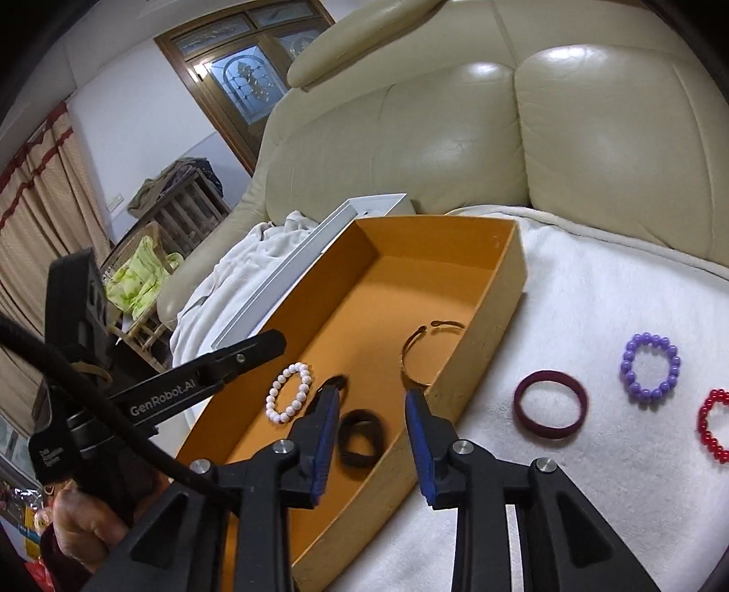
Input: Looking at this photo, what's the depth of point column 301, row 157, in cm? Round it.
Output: 58 cm
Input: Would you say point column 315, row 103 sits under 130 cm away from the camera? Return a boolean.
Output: true
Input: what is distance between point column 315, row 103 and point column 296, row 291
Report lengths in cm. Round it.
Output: 64 cm
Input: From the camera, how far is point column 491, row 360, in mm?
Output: 198 mm
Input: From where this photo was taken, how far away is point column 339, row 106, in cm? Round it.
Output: 51 cm
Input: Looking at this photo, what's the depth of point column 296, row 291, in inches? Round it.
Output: 12 in
